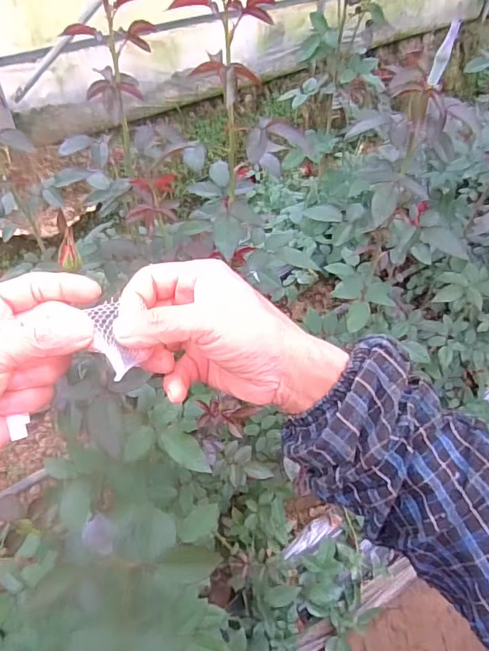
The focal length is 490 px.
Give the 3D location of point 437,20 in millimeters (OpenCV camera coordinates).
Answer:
(947, -1501, 2400)

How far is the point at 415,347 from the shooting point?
786 mm

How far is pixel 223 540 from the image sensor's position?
0.962 meters

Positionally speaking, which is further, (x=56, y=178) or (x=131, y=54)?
(x=131, y=54)

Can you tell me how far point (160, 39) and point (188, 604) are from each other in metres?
1.842

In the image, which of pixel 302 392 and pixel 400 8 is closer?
pixel 302 392

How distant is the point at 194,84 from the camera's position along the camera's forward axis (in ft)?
6.335

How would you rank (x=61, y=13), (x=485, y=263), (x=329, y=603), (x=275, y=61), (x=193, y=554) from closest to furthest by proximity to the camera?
(x=193, y=554) < (x=485, y=263) < (x=329, y=603) < (x=61, y=13) < (x=275, y=61)

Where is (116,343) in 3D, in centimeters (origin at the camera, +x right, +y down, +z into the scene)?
(-7.0, 1.0, 26.8)

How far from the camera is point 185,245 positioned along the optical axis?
0.669 m

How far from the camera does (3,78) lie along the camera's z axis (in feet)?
5.149

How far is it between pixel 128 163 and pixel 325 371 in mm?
537

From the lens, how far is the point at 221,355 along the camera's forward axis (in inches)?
10.32

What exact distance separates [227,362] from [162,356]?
41mm

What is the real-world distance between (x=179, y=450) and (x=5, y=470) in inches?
27.32

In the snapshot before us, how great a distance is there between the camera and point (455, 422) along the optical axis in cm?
28.5

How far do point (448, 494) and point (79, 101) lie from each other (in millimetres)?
1875

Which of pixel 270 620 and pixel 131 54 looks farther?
pixel 131 54

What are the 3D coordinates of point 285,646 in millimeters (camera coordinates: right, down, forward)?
(78, 611, 929)

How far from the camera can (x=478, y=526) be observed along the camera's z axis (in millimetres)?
259

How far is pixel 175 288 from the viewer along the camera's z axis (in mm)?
294

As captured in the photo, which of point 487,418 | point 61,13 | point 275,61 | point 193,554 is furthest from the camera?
point 275,61

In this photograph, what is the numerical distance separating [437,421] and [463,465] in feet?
0.103
